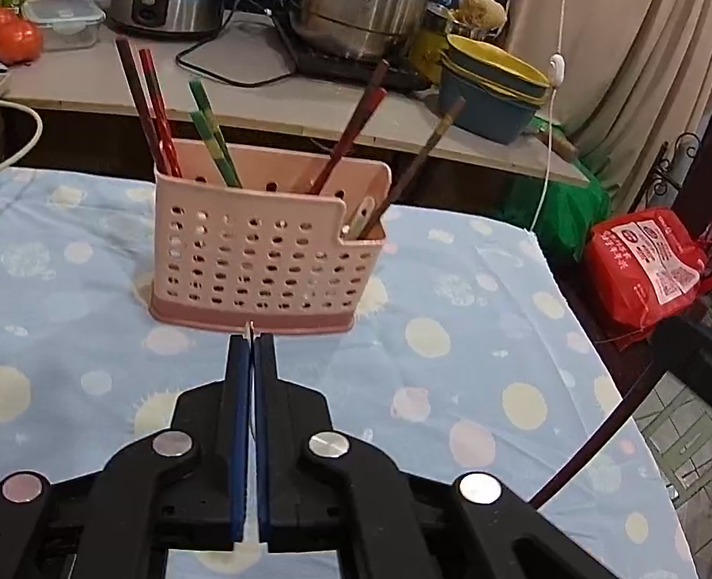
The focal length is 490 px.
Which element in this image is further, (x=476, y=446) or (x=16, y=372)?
(x=476, y=446)

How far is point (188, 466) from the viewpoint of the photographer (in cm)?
7.4

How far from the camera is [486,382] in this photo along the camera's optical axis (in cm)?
45.7

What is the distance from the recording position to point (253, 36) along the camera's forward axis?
3.161 ft

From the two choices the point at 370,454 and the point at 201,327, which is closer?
the point at 370,454

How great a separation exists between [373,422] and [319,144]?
0.546 metres

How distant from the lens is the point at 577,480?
0.397m

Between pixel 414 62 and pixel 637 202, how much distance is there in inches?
31.80

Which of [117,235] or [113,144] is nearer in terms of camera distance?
[117,235]

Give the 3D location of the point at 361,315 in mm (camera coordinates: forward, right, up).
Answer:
(474, 6, -25)

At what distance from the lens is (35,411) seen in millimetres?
292

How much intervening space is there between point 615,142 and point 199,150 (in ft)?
4.458

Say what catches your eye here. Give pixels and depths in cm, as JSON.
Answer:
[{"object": "pink perforated utensil holder", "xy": [267, 246], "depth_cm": 35.9}, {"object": "tabletop", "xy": [14, 341], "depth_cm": 32.3}]

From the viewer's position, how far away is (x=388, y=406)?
40.4cm

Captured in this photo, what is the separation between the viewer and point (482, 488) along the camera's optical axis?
0.073 metres

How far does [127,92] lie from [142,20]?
26.2 cm

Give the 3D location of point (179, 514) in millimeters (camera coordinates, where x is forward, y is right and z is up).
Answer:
(66, -25, -36)

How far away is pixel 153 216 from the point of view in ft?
1.592
